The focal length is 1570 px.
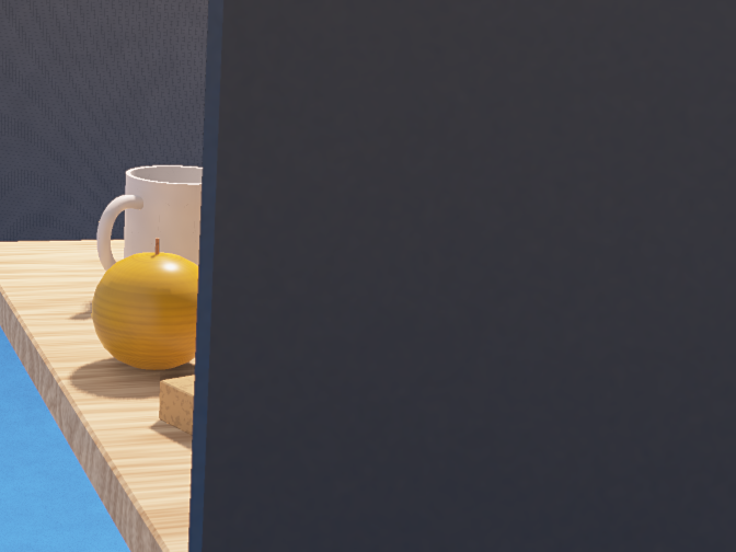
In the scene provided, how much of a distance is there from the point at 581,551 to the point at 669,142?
0.591ft

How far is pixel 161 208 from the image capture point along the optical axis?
1.13m

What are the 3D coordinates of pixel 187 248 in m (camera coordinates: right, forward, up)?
(-0.130, 1.133, 0.020)

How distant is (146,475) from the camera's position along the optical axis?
0.80 metres

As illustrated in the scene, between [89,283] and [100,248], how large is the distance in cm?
8.8

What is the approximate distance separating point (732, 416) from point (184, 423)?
1.041 ft

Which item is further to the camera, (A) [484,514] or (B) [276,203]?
(A) [484,514]

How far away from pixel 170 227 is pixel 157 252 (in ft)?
0.51

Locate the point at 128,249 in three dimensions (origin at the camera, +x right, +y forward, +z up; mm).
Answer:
(-175, 1151, 20)

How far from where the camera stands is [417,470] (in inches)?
25.17

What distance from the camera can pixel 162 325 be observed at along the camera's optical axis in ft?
3.10

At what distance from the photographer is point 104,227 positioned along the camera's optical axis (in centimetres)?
110.9

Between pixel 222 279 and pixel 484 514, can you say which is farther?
pixel 484 514

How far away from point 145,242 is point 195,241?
0.04 m

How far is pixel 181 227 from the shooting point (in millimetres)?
1128

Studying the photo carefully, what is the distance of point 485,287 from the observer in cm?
63.1

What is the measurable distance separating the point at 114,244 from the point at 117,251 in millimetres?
26

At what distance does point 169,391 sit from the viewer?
34.53 inches

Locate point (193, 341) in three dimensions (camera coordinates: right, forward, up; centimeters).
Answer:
(-10.7, 96.1, -4.0)

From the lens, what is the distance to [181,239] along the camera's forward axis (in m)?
1.13
